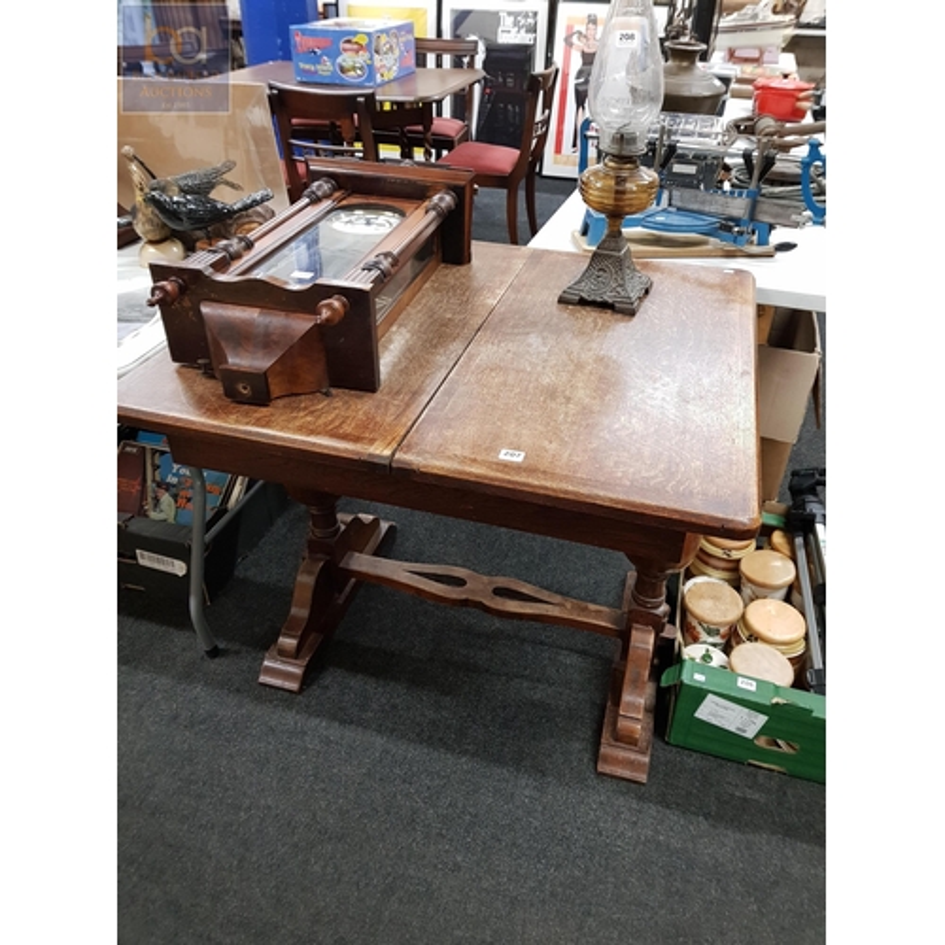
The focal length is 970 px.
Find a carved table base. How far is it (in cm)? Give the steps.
Pixel: (490, 596)
Opposite edges: (301, 573), (652, 671)
Apparent span = sqrt((652 - 301)^2 + (671 - 573)^2) = 364 px
True span ≈ 78.7 cm
Depth = focal length * true span / apparent span = 970 * 78.7 / 364 = 209.7 cm
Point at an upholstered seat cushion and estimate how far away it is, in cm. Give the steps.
Pixel: (482, 157)
Opposite edges: (441, 157), (516, 159)
Apparent span = sqrt((516 - 441)^2 + (159 - 157)^2) = 75 px
True span ≈ 30.3 cm
Depth = focal length * true span / apparent span = 970 * 30.3 / 75 = 391.9 cm
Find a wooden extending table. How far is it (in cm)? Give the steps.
Pixel: (509, 452)
Opposite edges: (129, 424), (753, 435)
Apparent span = sqrt((753 - 129)^2 + (435 - 424)^2) = 624 px
True span ≈ 103.7 cm
Depth = focal length * true span / apparent span = 970 * 103.7 / 624 = 161.2 cm
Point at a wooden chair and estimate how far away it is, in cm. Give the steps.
Pixel: (515, 159)
Opposite edges: (509, 239), (552, 65)
Apparent span = sqrt((552 - 509)^2 + (239 - 65)^2) = 179 px
True span ≈ 70.3 cm
Depth = focal length * true span / apparent span = 970 * 70.3 / 179 = 381.0 cm
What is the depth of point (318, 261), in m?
1.72
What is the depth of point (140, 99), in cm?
220.1
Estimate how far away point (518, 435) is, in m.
1.52
